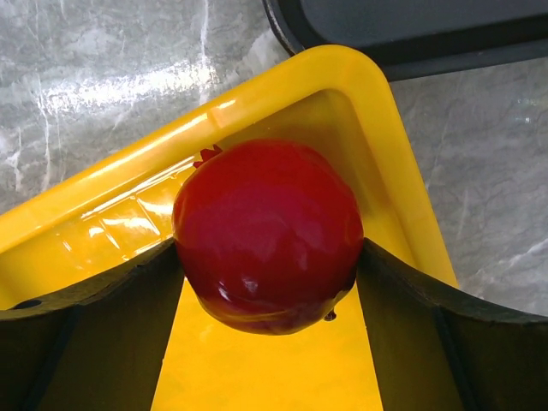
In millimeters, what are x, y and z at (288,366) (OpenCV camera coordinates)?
(5, 106, 218)

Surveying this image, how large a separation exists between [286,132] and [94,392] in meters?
0.12

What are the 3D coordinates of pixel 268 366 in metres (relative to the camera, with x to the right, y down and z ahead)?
(-0.008, 0.107, 0.219)

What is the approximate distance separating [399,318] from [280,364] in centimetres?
14.9

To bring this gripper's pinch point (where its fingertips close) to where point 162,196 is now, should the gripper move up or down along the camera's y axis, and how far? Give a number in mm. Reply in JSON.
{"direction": "up", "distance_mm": 22}

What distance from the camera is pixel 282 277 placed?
0.349 ft

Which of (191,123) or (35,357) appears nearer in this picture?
(35,357)

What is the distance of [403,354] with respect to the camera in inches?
3.48

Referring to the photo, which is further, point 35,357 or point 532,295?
point 532,295

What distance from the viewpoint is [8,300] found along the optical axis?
7.78 inches

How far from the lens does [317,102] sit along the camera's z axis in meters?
0.16

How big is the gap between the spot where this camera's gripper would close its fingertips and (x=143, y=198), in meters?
0.07

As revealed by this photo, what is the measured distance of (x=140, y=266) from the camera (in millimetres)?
107

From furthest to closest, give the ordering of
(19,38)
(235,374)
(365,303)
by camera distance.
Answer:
1. (235,374)
2. (19,38)
3. (365,303)

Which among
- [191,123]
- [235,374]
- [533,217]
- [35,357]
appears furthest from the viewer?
[235,374]

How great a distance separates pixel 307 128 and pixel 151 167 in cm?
8.0

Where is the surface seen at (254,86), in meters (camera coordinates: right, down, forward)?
(-0.008, -0.035, 0.099)

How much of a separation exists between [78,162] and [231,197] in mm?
110

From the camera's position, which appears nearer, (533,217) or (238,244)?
(238,244)

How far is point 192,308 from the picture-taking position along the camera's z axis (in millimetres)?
202

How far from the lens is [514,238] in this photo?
0.602 feet

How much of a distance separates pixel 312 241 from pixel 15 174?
16.7 centimetres

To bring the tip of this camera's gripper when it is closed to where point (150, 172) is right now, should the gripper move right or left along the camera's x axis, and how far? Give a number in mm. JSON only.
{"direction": "left", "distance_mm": 38}

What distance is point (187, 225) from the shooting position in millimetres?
115

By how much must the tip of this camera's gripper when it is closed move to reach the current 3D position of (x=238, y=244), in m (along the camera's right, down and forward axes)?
(-0.008, -0.006, -0.042)

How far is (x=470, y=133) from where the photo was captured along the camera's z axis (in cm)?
16.3

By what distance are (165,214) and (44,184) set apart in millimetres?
66
